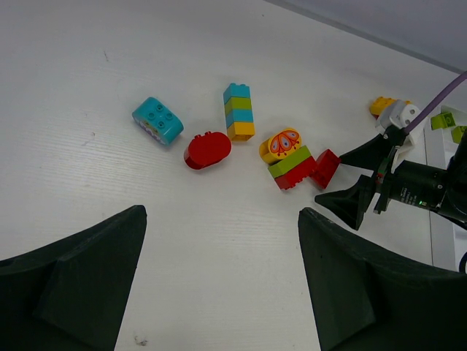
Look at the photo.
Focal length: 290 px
Looking at the gripper, you'd find the cyan lego at 153,116 off to the left in this shot.
From the camera's view, the hand is located, with respect to the red rounded lego at 208,149, on the right.
